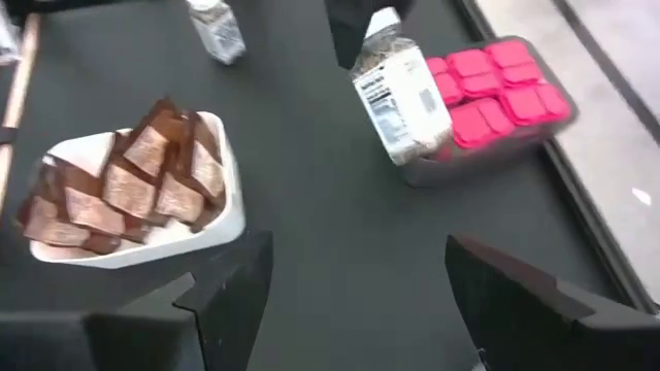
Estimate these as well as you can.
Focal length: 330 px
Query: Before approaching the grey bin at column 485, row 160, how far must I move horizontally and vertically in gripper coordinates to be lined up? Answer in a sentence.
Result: It's 17.1cm to the right and 5.3cm down.
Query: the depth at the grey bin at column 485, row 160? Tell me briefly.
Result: Looks like 39.4cm.
